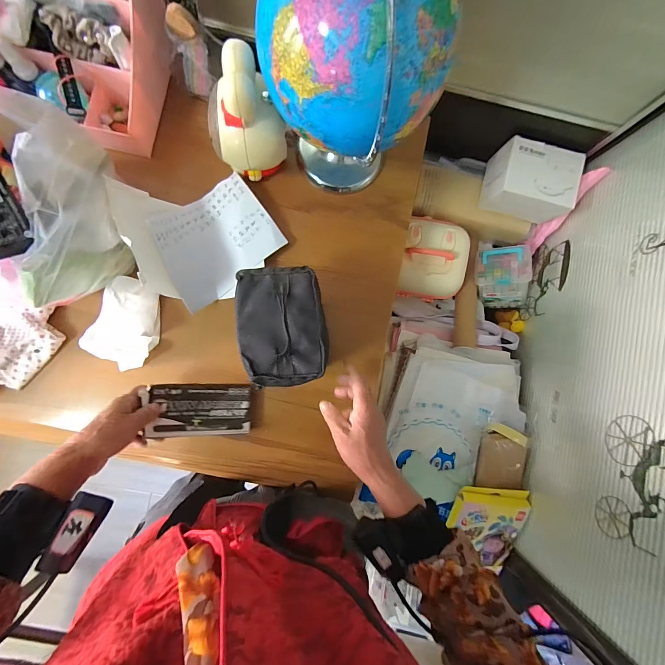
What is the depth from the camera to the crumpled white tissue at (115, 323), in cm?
51.3
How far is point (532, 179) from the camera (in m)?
0.63
